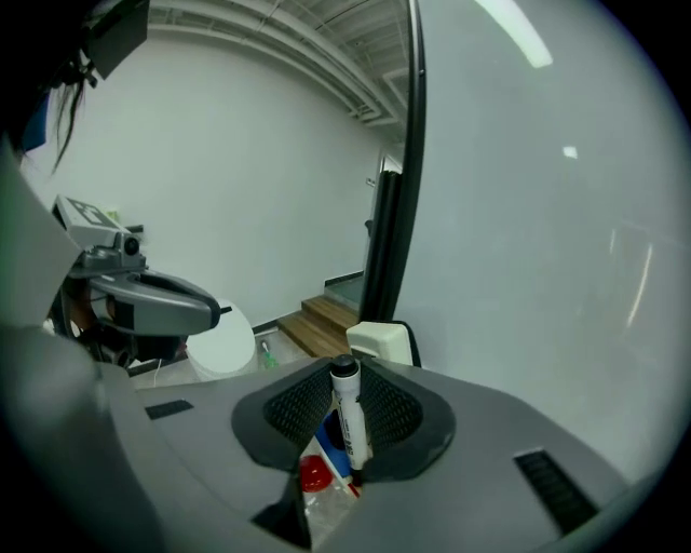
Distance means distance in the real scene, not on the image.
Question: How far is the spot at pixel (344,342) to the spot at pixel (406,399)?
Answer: 1.48 m

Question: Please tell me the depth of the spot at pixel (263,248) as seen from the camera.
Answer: 1.34 m

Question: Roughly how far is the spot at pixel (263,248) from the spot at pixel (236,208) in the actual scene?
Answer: 0.41 m

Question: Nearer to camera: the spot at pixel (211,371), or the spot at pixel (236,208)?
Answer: the spot at pixel (211,371)

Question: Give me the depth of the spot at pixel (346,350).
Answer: 1.34 m

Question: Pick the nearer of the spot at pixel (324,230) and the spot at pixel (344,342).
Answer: the spot at pixel (344,342)

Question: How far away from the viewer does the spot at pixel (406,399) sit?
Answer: 0.06 m

